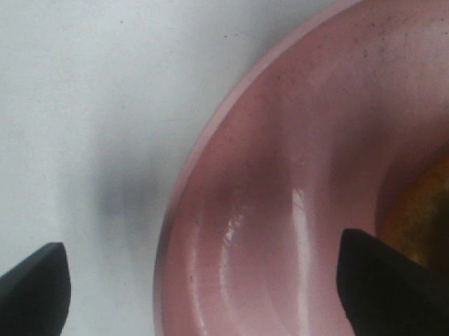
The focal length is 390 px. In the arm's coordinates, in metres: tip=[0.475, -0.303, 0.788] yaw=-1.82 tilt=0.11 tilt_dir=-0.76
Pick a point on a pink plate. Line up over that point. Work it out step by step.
Pink plate: pixel (275, 224)
Spot straight below the gripper: (192, 228)
Offset right in the picture ≈ 0.031 m
Offset up in the picture ≈ 0.002 m
Picture right, in the arm's axes = (cos(yaw), sin(yaw)) = (cos(-1.82), sin(-1.82)) = (-0.247, -0.969)
Picture up, in the arm's axes = (-sin(yaw), cos(yaw)) = (0.969, -0.247)
Move = offset right × picture right + offset up × picture up = 0.031 × (-0.247, -0.969) + 0.002 × (0.969, -0.247) = (-0.006, -0.031) m
Target = tip + move = (0.475, -0.303) + (-0.006, -0.031) = (0.469, -0.334) m
Distance to move = √((-0.006)² + (-0.031)²) = 0.032 m
Already lined up (within 0.02 m)? 0.032 ≥ 0.02, so no
